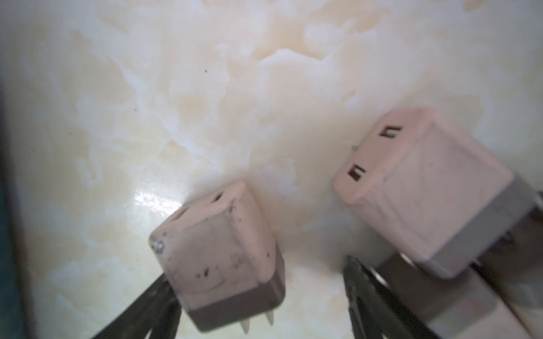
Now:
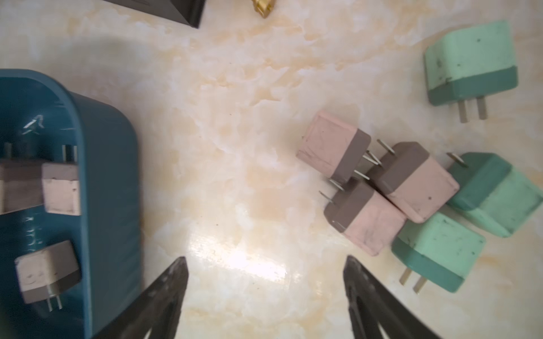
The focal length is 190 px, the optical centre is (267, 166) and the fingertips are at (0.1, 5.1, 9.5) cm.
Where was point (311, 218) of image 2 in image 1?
[336, 288]
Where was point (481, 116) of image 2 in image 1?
out of view
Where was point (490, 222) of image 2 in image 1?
out of view
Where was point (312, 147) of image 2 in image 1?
[395, 197]
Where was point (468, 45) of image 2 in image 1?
out of view
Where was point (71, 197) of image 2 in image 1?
out of view
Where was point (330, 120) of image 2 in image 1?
[458, 141]
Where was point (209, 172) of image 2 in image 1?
[155, 184]
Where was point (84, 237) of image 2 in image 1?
out of view
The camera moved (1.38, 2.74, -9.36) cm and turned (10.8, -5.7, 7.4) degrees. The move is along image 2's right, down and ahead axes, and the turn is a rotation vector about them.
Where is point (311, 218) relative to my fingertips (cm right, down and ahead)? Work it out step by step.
Same point in image 1: (336, 288)
Lens distortion: small
Without the rotation = (336, 288) rotated by (-10.8, 5.7, -7.4) degrees = (393, 341)
Parallax in y = 341 − 218 = 123 px
Pixels from centre = 341 − 166 = 175 px
Depth = (focal length × move down − pixels from centre × move ahead) ÷ parallax = (190 × 2.74 − 175 × (-9.36)) ÷ 123 = (520.6 − (-1638)) ÷ 123 = 2158.6 ÷ 123 = 17.5 cm
Right of the camera ≈ 4.1 cm
Down from the camera ≈ 4.5 cm
Offset = (right, down, depth) − fingertips = (4.1, 4.5, 17.5) − (0.1, 5.1, 9.5) = (4.0, -0.6, 8.0) cm
Is that point where the fingertips would close? no
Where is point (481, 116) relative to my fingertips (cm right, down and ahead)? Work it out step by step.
Same point in image 1: out of view, so can't triangulate
Estimated depth ≈ 15.1 cm
Right of the camera ≈ 17.1 cm
Down from the camera ≈ -3.7 cm
Offset = (right, down, depth) − fingertips = (17.1, -3.7, 15.1) − (0.1, 5.1, 9.5) = (17.0, -8.8, 5.6) cm
Is that point where the fingertips would close? no
